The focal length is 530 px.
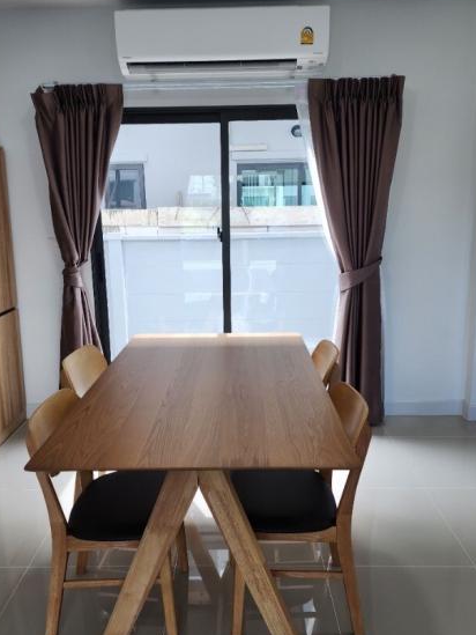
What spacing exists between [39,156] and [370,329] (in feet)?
7.82

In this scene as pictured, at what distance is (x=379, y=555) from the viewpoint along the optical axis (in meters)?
2.25

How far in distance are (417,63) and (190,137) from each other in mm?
1480

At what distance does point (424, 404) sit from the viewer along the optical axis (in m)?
3.70

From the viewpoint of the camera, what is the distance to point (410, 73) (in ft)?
10.6

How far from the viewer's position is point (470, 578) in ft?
6.93

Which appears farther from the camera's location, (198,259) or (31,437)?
(198,259)

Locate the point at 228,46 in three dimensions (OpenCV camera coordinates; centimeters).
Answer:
(-6, -152, 295)

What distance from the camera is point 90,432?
166 centimetres

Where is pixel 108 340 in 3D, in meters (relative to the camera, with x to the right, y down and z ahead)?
(-0.92, 0.16, 3.75)

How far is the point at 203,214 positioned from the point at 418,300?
1.54 metres

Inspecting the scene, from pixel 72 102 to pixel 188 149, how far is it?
771mm

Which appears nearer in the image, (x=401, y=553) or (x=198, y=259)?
(x=401, y=553)

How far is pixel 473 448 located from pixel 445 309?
2.96ft

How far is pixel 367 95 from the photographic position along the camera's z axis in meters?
3.17

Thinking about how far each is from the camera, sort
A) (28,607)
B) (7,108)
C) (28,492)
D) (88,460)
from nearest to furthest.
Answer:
(88,460) < (28,607) < (28,492) < (7,108)

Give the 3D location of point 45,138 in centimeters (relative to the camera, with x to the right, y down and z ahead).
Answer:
(-117, -109, 320)

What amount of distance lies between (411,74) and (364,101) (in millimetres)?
373

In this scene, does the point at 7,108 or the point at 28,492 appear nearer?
the point at 28,492

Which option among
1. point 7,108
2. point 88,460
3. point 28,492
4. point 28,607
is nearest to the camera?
point 88,460

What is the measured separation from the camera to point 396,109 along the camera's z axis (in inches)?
125

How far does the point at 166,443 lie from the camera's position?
1559 mm

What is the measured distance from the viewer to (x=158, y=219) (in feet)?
11.9
